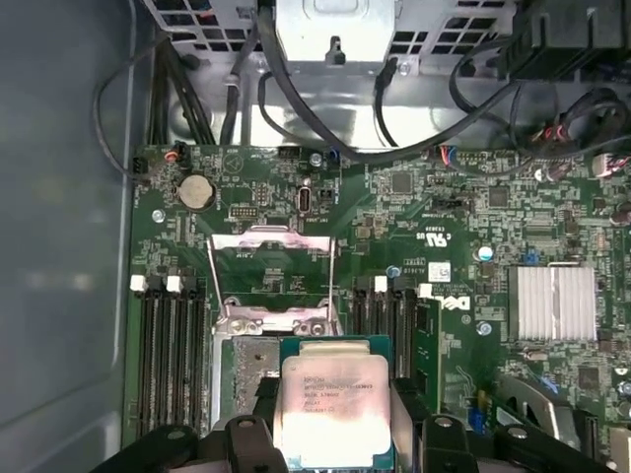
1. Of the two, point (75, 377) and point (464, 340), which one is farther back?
point (464, 340)
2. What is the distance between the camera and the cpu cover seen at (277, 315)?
22.2 centimetres
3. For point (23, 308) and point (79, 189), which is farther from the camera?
point (79, 189)
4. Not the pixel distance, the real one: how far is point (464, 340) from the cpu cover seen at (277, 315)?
11.0 centimetres
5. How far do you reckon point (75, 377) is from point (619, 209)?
31.4 centimetres
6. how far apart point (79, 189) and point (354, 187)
14.6 centimetres
